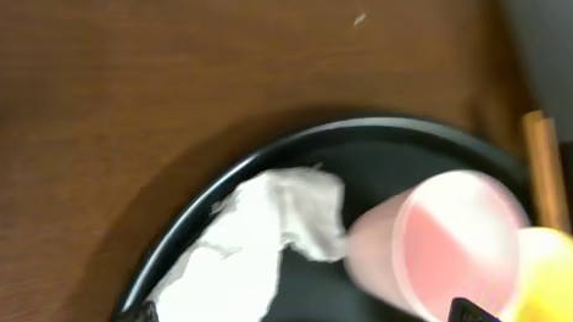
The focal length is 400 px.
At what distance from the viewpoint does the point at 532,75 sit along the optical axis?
33.8 cm

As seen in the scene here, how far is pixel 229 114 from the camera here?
0.269 metres

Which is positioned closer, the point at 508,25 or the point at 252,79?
the point at 252,79

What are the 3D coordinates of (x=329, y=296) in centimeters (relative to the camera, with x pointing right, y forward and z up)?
(2.8, 25.2, -8.8)

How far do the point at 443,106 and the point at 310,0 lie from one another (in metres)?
0.134

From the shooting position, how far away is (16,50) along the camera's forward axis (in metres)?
0.246

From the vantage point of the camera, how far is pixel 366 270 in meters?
0.220

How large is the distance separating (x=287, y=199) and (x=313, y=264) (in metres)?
0.050

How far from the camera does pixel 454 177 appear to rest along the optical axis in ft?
0.640

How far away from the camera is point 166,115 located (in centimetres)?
25.8

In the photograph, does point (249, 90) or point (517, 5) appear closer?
point (249, 90)

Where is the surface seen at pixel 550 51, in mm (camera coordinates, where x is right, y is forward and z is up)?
(219, 320, 91)

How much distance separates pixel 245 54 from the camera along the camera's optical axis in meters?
0.283

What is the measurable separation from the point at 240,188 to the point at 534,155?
225 millimetres

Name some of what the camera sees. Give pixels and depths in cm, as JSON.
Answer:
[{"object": "wrapper", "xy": [235, 281], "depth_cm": 21.6}]

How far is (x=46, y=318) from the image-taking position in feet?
0.701

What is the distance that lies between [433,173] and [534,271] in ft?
0.330

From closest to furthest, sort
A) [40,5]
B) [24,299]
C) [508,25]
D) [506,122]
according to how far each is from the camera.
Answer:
[24,299], [40,5], [506,122], [508,25]
